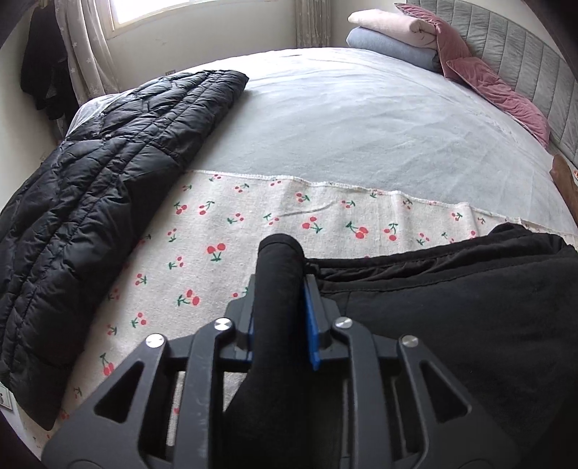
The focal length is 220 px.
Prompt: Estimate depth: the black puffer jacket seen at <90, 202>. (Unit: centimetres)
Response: 13.8 centimeters

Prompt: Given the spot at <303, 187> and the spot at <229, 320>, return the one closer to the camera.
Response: The spot at <229, 320>

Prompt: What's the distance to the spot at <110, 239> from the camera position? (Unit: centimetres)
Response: 13.4 centimeters

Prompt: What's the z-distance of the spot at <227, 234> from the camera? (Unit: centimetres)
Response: 16.6 centimeters

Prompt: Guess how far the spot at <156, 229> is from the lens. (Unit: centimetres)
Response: 17.3 centimeters

